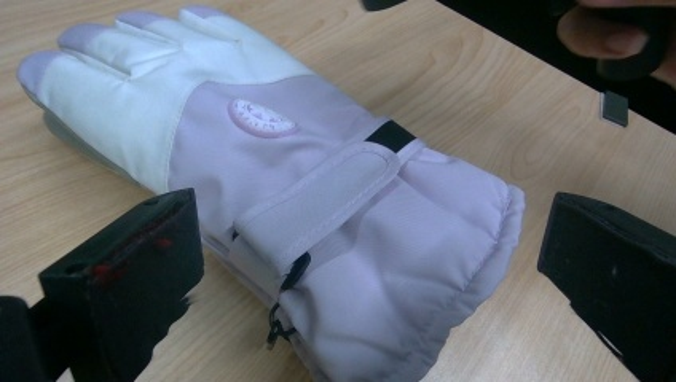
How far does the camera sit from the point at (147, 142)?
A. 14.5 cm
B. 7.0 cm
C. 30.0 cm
A
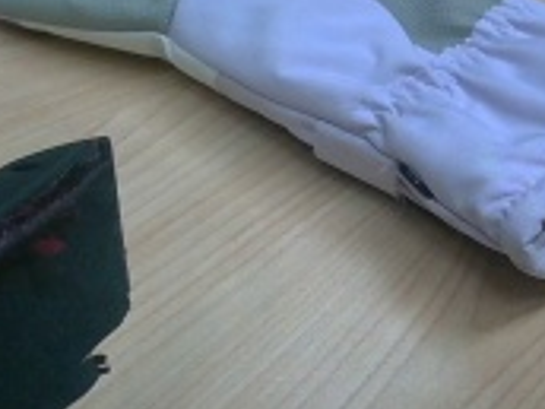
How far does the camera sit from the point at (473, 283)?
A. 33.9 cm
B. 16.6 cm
B
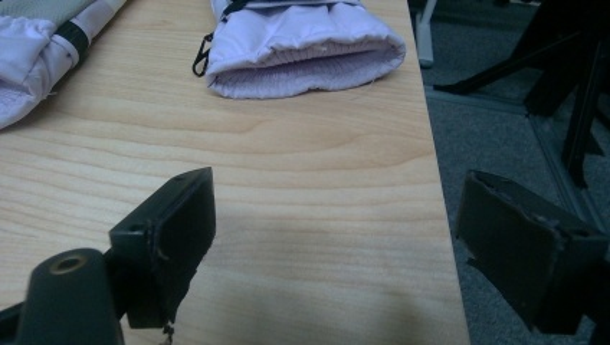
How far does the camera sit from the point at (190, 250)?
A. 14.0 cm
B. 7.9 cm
B
